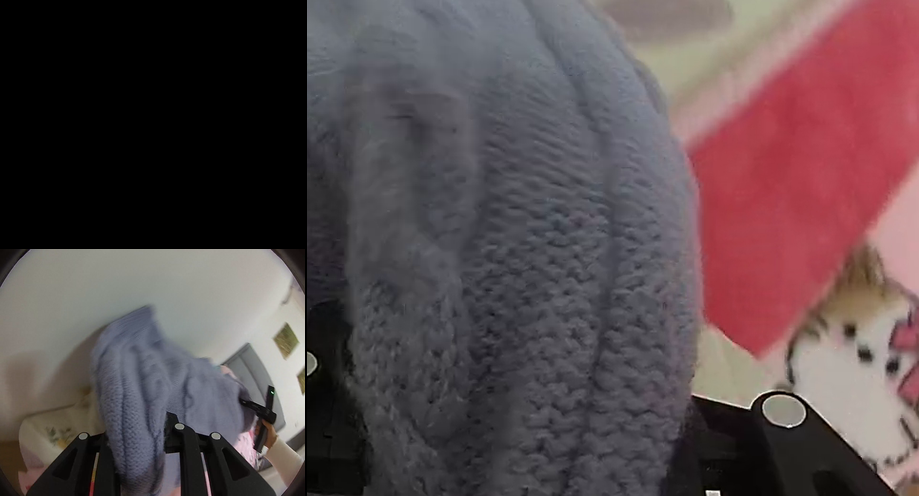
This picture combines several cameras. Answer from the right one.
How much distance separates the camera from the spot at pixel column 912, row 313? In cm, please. About 37.8 centimetres from the camera.
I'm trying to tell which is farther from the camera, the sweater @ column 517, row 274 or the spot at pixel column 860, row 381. I'd go with the spot at pixel column 860, row 381.
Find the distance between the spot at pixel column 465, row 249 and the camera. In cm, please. The spot at pixel column 465, row 249 sits about 7.4 centimetres away.
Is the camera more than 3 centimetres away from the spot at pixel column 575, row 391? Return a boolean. True
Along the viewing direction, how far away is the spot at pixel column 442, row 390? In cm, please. I'd estimate 6.9 centimetres.
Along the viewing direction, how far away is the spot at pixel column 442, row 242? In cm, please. About 7.4 centimetres.
